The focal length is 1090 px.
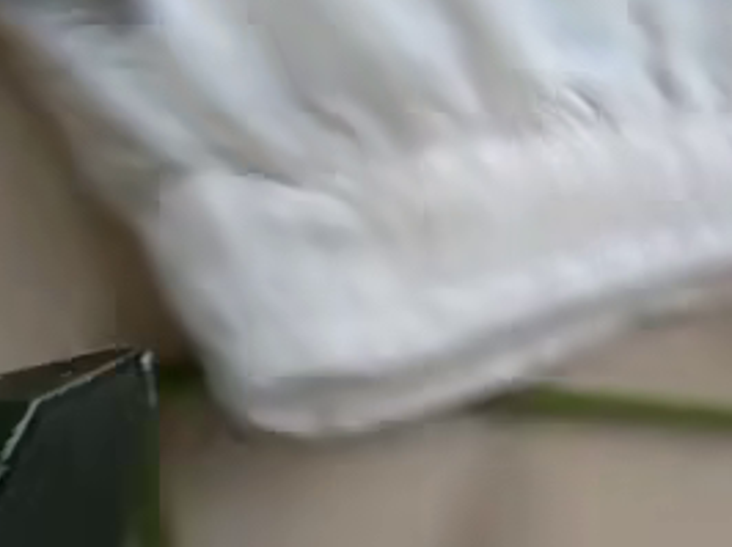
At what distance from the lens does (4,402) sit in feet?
0.24

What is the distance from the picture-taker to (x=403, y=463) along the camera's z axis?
0.14 m

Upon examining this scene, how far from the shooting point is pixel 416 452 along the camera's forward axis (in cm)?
14.2

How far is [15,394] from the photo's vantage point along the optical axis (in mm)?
78

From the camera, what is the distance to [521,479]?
0.15 m
